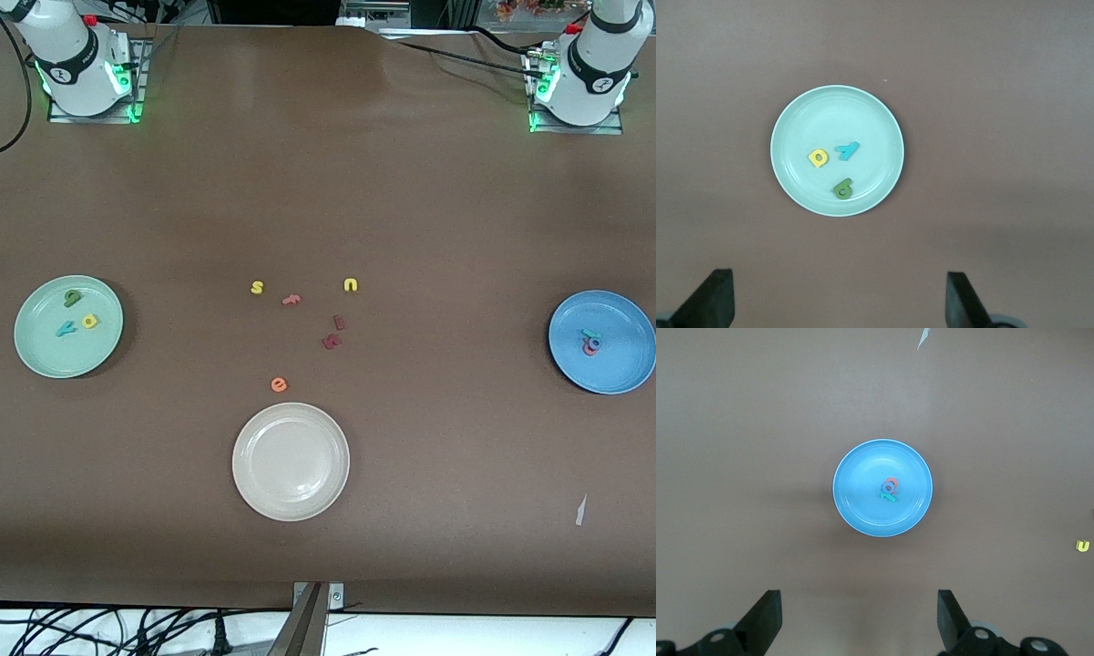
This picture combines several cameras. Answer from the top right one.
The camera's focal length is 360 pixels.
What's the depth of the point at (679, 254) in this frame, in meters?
About 0.603 meters.
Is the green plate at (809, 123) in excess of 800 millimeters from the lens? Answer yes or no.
No.
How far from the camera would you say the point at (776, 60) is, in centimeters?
About 53.5 centimeters.
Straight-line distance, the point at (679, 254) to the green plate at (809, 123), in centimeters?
About 31.9 centimeters.
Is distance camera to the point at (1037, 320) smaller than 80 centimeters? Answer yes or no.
Yes.
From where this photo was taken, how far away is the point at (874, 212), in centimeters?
About 57.9 centimeters.
